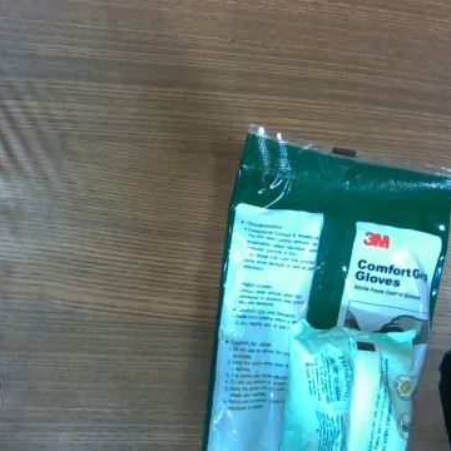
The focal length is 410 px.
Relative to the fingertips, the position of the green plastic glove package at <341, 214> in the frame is higher.
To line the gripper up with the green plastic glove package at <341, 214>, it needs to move 0.065 m right.
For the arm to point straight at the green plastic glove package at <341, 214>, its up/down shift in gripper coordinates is 0.025 m down.
